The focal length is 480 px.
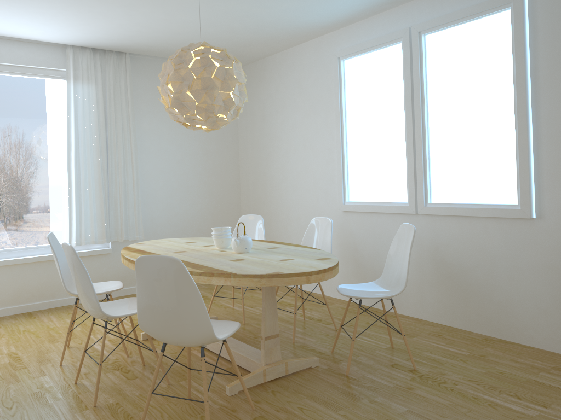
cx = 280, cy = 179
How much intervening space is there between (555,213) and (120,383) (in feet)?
9.89

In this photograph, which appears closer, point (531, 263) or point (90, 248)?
point (531, 263)

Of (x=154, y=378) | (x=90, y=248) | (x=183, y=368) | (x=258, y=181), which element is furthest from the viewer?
(x=258, y=181)

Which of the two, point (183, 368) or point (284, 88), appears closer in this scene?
point (183, 368)

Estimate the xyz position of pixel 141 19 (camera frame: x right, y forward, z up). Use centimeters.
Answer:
(-125, 434, 143)

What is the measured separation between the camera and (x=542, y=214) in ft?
10.8

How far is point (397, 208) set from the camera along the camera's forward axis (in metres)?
4.23

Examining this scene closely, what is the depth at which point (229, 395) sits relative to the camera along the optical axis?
275 cm

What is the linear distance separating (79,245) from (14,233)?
24.2 inches

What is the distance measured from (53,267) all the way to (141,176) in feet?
4.35

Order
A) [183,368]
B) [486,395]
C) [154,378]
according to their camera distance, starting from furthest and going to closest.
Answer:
[183,368] > [486,395] > [154,378]

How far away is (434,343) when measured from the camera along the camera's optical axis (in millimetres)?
3504

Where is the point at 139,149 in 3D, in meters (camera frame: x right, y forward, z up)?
(-1.61, 5.54, 0.35)

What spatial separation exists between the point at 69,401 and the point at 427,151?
3.11 metres

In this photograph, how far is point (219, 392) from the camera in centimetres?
282

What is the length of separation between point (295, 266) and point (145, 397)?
45.1 inches

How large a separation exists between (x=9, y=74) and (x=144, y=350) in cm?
314

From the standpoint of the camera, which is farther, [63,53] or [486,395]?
[63,53]

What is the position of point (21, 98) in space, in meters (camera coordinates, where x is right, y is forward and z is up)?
(-2.63, 4.91, 0.82)

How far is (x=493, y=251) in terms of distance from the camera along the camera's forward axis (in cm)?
358

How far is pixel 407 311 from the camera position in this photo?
4230 mm

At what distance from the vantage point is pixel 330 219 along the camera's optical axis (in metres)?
4.01

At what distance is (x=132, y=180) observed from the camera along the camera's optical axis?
213 inches
